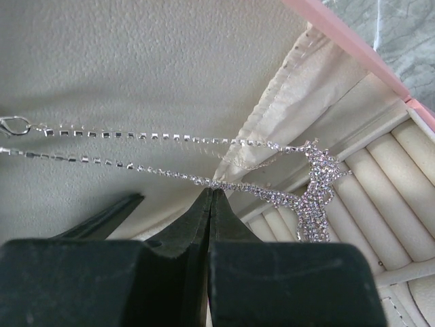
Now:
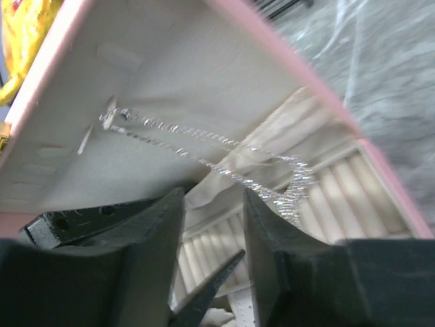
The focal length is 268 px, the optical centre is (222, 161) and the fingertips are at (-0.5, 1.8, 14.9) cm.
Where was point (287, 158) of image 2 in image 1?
[301, 147]
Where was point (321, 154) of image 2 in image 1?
[351, 134]
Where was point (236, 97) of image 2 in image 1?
[198, 65]
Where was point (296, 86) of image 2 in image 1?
[295, 31]
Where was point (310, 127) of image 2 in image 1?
[330, 95]
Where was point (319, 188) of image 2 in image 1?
[352, 180]
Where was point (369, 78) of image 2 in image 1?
[405, 12]
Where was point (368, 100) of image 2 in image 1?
[407, 45]
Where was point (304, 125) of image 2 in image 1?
[321, 94]
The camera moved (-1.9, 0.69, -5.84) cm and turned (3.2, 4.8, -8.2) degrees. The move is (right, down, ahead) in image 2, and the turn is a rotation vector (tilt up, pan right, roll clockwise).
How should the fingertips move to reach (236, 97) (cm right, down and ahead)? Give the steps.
Same point in image 1: (198, 65)
Lens distortion: small
Without the rotation = (198, 65) rotated by (-3.2, -4.8, 8.2) degrees = (189, 77)
Shift in x = 189 - 236 = -47 px
Pixels from centre = 189 - 222 = -33 px
Depth = (focal length * move right - pixels from centre * move ahead) / shift = (268 * (-1.9) - (-33) * (-5.84)) / (-47) = (-509.2 - 192.72) / (-47) = -701.92 / (-47) = 14.9 cm
Right of the camera = (x - centre x) * depth / focal length = (236 - 222) * 14.9 / 268 = 0.8 cm
Down from the camera = (y - centre y) * depth / focal length = (97 - 161) * 14.9 / 268 = -3.6 cm
From the fingertips = (right, down, depth) - fingertips = (0.8, -3.6, 14.9) - (-0.5, 1.8, 14.9) = (1.3, -5.4, 0.0) cm
Between the fingers? no
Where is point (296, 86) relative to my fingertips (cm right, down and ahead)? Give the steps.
Same point in image 1: (295, 31)
Lens distortion: small
Without the rotation = (295, 31) rotated by (-3.2, -4.8, 8.2) degrees = (286, 61)
Shift in y = 61 - 86 = -25 px
Pixels from centre = 61 - 161 = -100 px
Depth = (focal length * move down - pixels from centre * move ahead) / shift = (268 * 0.69 - (-100) * (-5.84)) / (-25) = (184.92 - 584) / (-25) = -399.08 / (-25) = 16.0 cm
Right of the camera = (x - centre x) * depth / focal length = (296 - 222) * 16.0 / 268 = 4.4 cm
Down from the camera = (y - centre y) * depth / focal length = (86 - 161) * 16.0 / 268 = -4.5 cm
From the fingertips = (right, down, depth) - fingertips = (4.4, -4.5, 16.0) - (-0.5, 1.8, 14.9) = (4.9, -6.3, 1.1) cm
Between the fingers? no
